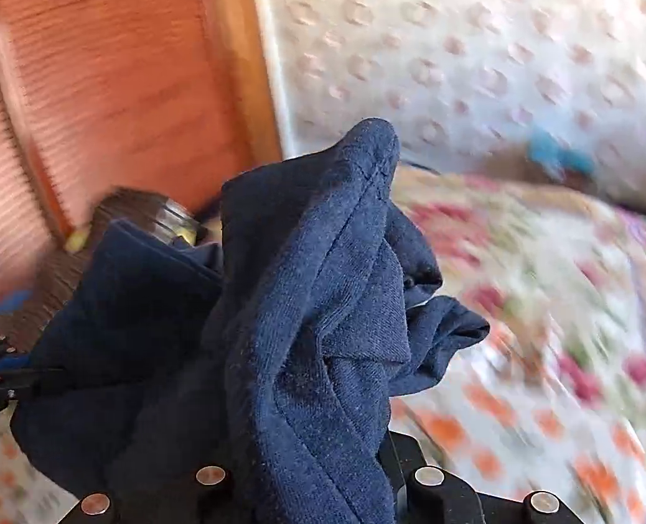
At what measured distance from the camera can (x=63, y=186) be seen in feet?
2.892

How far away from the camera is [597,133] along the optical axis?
1.384 metres

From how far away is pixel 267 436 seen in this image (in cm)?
7.1

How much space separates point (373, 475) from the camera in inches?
2.75

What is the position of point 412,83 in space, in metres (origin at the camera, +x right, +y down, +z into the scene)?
(0.446, -0.913, 1.769)

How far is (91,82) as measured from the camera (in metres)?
0.875

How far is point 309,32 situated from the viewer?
6.020ft

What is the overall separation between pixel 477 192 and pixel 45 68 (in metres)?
1.318

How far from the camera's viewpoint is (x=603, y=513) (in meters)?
0.336

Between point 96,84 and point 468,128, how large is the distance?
1625 mm

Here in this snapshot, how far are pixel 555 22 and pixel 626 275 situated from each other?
124.9cm

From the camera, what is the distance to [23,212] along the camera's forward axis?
2.617 ft

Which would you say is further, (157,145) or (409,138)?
(409,138)

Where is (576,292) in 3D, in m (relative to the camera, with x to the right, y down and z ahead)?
(0.558, 0.052, 0.714)

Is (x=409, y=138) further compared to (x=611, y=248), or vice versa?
(x=409, y=138)

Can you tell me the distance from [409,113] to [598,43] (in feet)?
3.464

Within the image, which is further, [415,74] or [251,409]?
[415,74]

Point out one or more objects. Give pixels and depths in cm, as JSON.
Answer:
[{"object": "floral quilt", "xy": [571, 281], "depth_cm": 74.5}, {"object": "navy garment", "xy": [316, 330], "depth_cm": 9.1}, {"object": "wooden wardrobe", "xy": [73, 38], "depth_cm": 77.2}]
